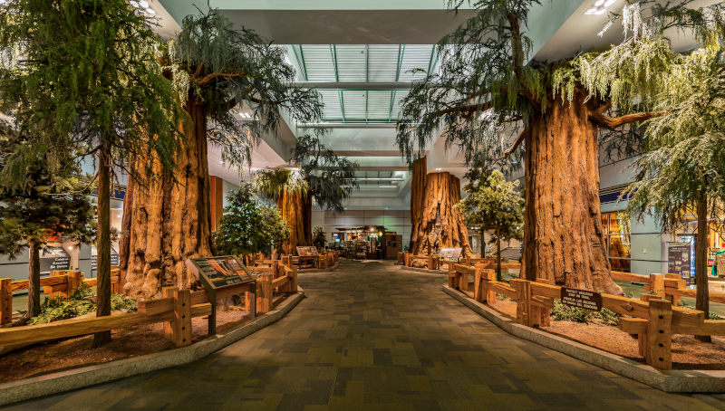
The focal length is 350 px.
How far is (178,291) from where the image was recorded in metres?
3.61

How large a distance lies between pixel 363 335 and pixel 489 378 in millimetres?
1814

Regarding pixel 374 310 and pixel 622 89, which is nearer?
pixel 622 89

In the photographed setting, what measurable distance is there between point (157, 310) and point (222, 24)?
12.0ft

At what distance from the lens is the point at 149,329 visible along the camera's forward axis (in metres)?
4.25

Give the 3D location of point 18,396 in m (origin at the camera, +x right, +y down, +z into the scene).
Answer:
(-2.61, 1.45, 2.64)

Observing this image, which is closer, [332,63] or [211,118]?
[211,118]

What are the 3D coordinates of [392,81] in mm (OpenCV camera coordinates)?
(903, -3678, 10352)

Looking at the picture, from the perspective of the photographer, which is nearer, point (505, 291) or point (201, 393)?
point (201, 393)

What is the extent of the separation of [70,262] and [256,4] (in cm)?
800

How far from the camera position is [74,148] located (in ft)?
11.0

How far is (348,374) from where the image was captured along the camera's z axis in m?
3.20

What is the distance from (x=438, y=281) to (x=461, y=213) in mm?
2129

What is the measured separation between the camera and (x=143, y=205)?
519cm

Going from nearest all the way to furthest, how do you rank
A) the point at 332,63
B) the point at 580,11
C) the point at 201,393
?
the point at 201,393 < the point at 580,11 < the point at 332,63

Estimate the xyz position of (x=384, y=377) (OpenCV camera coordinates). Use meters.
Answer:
(0.20, 1.55, 3.13)

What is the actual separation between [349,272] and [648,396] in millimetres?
11353

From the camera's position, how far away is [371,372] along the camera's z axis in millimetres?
3240

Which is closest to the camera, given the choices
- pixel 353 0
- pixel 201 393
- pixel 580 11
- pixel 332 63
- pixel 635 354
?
pixel 201 393

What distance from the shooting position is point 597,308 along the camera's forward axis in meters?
3.59

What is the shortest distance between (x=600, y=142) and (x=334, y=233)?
22.0m

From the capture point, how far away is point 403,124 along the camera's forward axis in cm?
664

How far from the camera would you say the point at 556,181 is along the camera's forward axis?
5.72 m
